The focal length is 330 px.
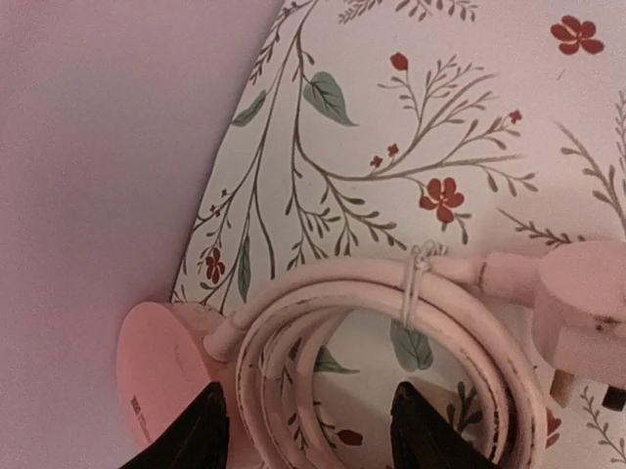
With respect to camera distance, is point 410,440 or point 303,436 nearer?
point 410,440

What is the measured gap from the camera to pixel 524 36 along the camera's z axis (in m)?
0.08

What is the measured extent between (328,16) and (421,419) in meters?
0.16

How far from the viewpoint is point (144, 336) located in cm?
14.1

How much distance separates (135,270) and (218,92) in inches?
4.02

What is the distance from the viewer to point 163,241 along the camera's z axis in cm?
16.7

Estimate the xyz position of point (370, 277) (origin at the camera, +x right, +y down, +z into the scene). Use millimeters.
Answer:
(16, 12, 85)

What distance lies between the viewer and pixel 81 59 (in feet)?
0.33

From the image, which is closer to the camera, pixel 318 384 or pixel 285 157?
pixel 318 384

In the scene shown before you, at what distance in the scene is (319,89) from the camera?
127 millimetres

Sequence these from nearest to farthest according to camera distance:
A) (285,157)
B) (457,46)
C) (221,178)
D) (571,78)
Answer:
(571,78) → (457,46) → (285,157) → (221,178)

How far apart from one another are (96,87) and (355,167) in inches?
4.40

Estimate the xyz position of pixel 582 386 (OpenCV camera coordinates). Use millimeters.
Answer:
(72, 42, 61)

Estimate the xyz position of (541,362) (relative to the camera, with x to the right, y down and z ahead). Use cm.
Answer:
(6.2, 3.6, 7.0)

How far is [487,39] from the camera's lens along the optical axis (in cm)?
8.6

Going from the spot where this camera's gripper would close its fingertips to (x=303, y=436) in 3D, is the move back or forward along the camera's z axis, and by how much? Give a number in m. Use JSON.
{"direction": "forward", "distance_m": 0.018}

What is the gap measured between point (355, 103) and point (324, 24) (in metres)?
0.05

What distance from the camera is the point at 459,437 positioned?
2.43 inches

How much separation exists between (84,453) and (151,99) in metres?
0.25

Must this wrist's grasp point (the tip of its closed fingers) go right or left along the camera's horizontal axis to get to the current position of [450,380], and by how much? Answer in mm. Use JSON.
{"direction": "right", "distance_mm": 41}

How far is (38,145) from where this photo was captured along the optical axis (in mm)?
102

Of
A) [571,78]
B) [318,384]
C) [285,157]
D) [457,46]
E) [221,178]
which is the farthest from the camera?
[221,178]

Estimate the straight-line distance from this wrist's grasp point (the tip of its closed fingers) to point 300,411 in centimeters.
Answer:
2.6

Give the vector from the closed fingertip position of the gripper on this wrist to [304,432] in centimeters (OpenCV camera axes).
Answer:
(-0.2, 2.4, 1.8)

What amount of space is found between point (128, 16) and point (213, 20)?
0.04 m

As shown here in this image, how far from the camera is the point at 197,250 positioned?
0.548 ft

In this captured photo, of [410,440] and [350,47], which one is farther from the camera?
[350,47]
